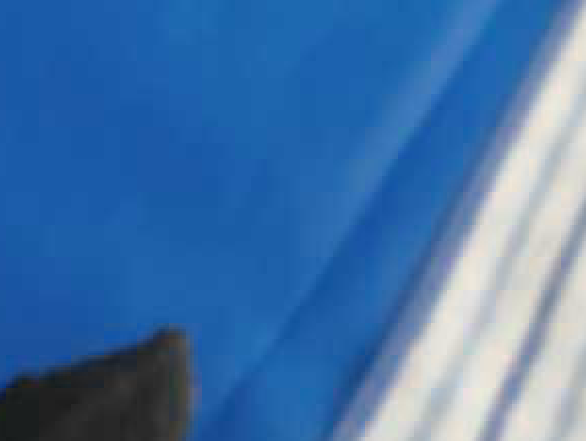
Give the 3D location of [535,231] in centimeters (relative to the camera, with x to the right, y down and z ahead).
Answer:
(6.1, 0.3, 32.4)

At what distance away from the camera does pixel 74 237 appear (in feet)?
1.075

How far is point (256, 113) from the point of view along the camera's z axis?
351 millimetres

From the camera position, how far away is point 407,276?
32.2cm

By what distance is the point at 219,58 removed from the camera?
363 mm

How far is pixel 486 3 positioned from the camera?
14.78 inches

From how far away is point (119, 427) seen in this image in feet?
0.413

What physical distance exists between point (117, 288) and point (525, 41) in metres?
0.137

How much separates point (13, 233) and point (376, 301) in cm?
9.2

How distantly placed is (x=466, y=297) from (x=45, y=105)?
4.92 inches

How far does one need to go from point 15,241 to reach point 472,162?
0.119m

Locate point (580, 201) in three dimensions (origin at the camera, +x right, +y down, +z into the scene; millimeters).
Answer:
(73, -5, 329)

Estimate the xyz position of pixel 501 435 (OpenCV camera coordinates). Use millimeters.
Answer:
(47, 49, 290)

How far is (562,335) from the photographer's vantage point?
306 mm

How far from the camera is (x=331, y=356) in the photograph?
12.09 inches

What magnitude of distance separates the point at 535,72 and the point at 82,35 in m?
0.126

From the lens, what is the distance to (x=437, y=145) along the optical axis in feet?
1.133

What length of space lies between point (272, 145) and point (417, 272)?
53 mm
